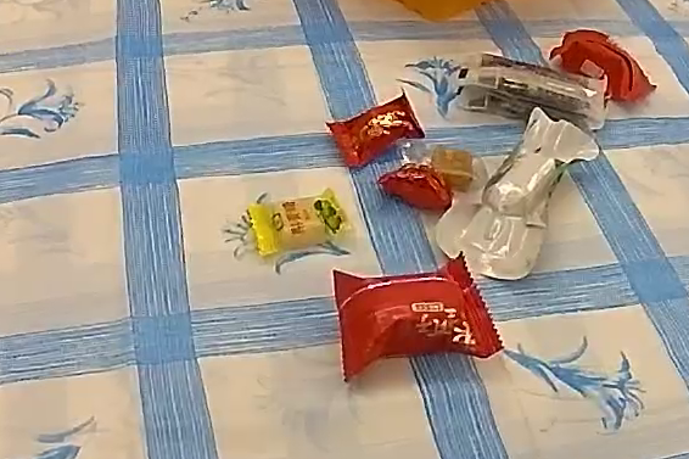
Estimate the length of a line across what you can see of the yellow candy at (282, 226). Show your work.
Real span ≈ 4.9 cm
Endpoints: (247, 233), (346, 214)
Apparent span = √((346 − 247)² + (233 − 214)²) = 101 px
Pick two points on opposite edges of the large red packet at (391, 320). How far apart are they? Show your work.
Real span ≈ 6.5 cm
Endpoints: (339, 326), (487, 310)
Apparent span = √((487 − 339)² + (326 − 310)²) = 149 px
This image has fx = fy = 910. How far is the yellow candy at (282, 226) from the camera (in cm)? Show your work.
Distance = focal length × real span / apparent span = 910 × 4.9 / 101 = 44.1 cm
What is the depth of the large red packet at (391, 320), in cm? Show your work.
Distance = focal length × real span / apparent span = 910 × 6.5 / 149 = 39.7 cm
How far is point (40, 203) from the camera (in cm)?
41.9
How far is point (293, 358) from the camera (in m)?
0.385
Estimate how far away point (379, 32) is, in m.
0.564
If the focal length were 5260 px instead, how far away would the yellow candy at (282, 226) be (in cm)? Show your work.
Distance = focal length × real span / apparent span = 5260 × 4.9 / 101 = 255.2 cm
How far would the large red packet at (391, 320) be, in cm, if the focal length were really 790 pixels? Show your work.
Distance = focal length × real span / apparent span = 790 × 6.5 / 149 = 34.5 cm
